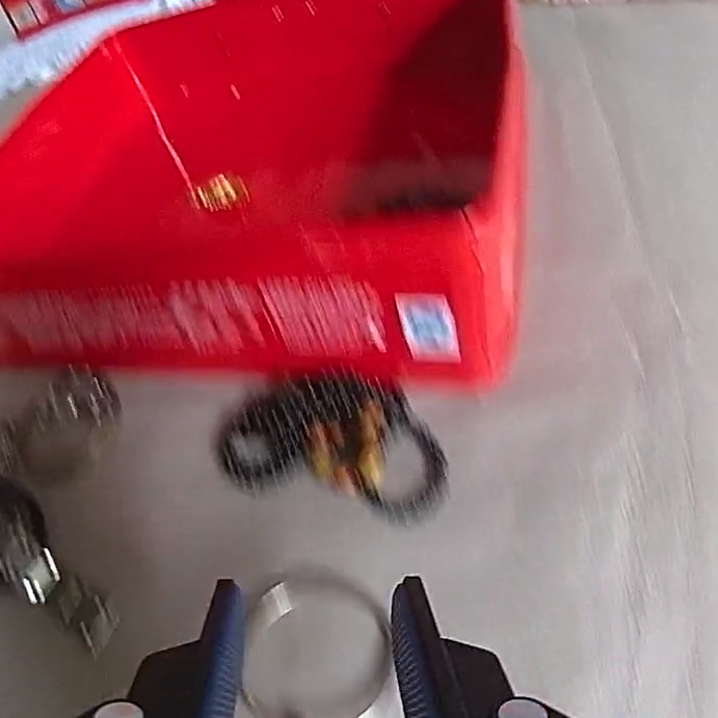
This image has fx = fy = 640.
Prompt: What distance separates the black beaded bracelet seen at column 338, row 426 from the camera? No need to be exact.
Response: ~200 mm

